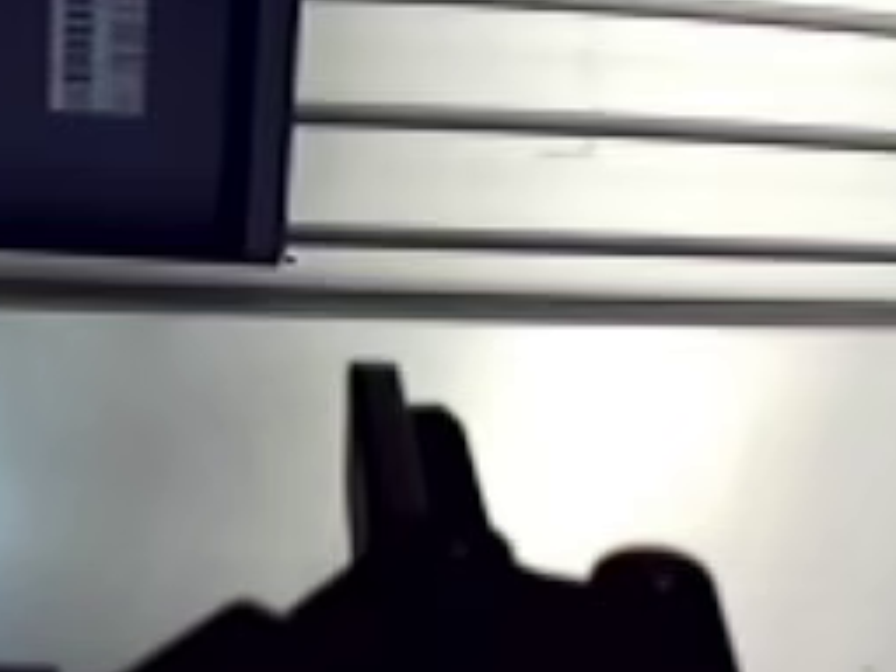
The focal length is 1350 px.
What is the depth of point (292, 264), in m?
0.542
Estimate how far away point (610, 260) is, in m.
0.542
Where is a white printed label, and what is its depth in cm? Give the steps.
Location: (92, 8)
Edges: (50, 50), (145, 50)
Size in pixels = 145 - 50 = 95 px
Real size ≈ 3.6 cm
Distance = focal length * real size / size in pixels = 1350 * 3.6 / 95 = 51.2 cm
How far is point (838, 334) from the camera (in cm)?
54.0
